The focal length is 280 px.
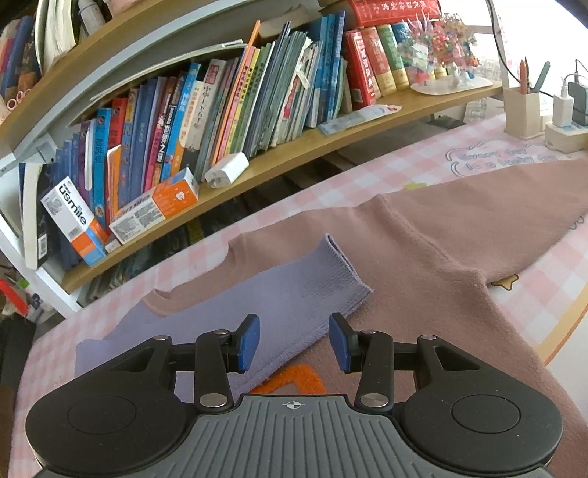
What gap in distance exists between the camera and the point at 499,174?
0.238m

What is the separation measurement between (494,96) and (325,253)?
51.1 centimetres

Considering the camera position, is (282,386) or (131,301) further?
(131,301)

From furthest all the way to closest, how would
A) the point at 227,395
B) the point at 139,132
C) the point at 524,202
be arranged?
the point at 139,132
the point at 524,202
the point at 227,395

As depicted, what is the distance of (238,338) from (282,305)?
106 millimetres

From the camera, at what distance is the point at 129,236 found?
0.360 meters

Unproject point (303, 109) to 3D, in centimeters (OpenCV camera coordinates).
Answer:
(1.4, -22.5, 38.4)

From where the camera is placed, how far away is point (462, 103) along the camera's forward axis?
35.7 cm

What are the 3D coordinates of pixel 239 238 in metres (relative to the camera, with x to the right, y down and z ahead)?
(-0.060, -0.018, 0.297)

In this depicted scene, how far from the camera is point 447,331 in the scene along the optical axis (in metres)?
0.151

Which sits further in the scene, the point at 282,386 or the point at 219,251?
the point at 219,251

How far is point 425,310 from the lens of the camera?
167 millimetres

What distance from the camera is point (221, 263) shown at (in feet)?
0.955

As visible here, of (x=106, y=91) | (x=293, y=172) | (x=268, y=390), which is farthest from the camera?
(x=293, y=172)

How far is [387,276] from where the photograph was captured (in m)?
0.199

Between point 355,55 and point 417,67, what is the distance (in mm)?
104

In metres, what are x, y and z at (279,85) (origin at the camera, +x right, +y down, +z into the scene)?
(-0.023, -0.248, 0.349)

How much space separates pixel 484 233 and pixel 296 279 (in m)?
0.167

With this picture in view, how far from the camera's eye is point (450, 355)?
7.5 centimetres

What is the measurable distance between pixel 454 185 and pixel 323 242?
165mm

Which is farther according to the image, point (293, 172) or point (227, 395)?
point (293, 172)

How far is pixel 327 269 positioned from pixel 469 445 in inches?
6.71

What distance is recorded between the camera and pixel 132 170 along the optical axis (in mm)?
358
